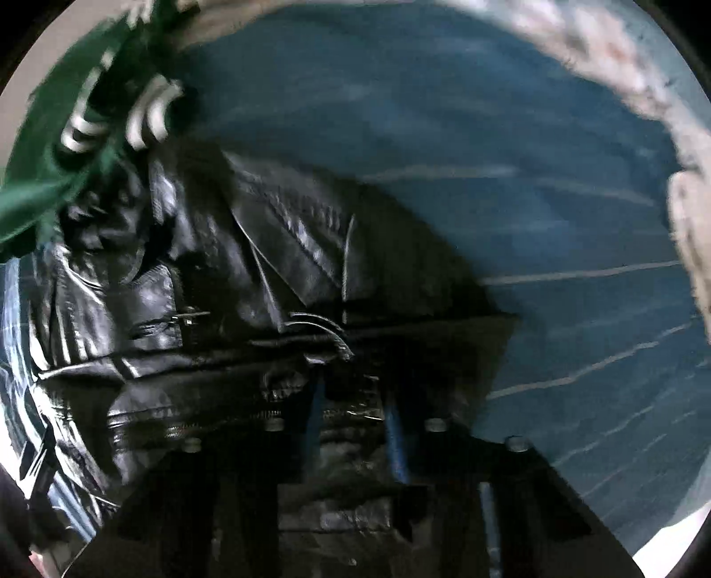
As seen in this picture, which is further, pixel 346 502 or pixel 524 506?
pixel 346 502

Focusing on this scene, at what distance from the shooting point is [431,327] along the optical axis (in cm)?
12.2

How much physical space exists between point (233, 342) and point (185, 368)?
1.42 inches

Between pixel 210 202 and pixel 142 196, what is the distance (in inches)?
1.99

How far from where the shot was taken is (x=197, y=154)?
0.373 ft

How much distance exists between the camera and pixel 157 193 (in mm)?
112

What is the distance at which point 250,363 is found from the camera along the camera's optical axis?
0.122 metres

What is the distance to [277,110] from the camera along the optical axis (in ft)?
0.389

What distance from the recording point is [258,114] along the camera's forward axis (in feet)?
0.388

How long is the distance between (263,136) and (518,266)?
0.497ft

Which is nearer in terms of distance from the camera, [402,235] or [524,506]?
[524,506]

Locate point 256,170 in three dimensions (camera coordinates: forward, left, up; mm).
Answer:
(118, 49, 64)

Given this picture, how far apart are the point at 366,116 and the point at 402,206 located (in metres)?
0.055

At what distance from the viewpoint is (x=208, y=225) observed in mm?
117

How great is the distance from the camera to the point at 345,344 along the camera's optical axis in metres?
0.121

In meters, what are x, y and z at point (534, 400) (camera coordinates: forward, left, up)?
(0.132, -0.107, -0.061)

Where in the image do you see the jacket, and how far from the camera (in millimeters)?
(248, 266), 121 millimeters
